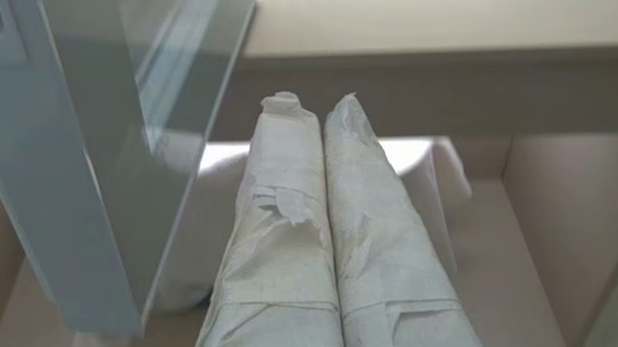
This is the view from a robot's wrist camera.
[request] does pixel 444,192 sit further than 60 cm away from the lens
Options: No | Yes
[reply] Yes
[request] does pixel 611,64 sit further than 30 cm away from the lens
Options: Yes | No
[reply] Yes
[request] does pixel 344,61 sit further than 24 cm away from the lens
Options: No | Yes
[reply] Yes
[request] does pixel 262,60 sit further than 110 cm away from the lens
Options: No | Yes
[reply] No
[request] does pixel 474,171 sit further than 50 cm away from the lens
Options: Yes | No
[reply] Yes
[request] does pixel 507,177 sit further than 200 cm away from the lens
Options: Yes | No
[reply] No
